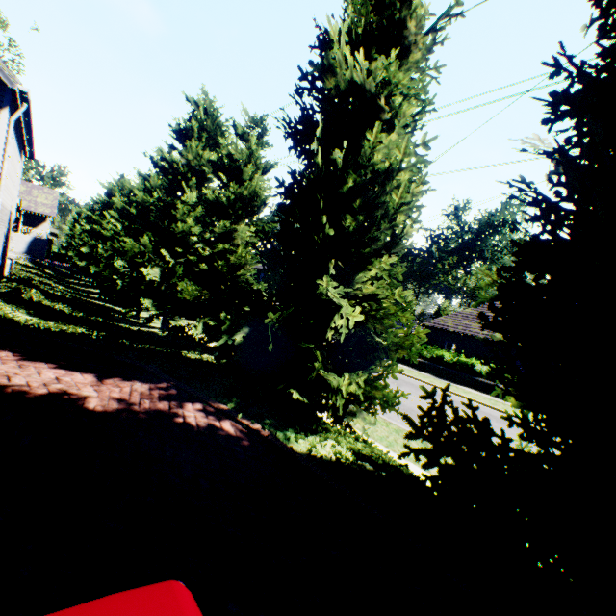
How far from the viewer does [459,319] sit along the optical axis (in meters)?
25.8

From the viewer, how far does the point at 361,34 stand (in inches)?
269

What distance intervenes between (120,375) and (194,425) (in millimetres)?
2168

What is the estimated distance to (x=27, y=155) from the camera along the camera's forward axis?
54.9 feet

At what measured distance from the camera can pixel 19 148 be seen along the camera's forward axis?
14.2 metres

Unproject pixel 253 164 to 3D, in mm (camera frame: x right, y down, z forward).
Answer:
(-1944, -5143, 11008)

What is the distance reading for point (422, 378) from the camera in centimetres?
2019

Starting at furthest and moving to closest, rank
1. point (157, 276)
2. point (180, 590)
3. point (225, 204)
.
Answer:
point (157, 276) → point (225, 204) → point (180, 590)

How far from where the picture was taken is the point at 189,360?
29.6 feet

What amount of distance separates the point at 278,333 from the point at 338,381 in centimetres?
152

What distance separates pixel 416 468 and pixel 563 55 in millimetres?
8571

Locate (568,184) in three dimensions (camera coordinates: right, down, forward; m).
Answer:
(2.50, -1.19, 2.96)

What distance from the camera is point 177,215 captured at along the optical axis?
47.0 ft

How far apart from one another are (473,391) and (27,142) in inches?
1088

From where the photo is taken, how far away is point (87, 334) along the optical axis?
8.34 m

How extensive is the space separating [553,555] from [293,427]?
3.94 metres

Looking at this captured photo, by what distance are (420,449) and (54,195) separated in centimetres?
6303

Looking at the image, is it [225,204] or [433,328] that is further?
[433,328]

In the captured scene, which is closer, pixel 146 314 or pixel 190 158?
pixel 190 158

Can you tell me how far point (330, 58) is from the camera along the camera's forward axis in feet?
19.7

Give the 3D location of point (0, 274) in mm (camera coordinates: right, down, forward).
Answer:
(-14961, -1616, 14984)

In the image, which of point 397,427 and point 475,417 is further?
point 397,427

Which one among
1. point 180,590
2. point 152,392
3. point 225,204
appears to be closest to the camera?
point 180,590
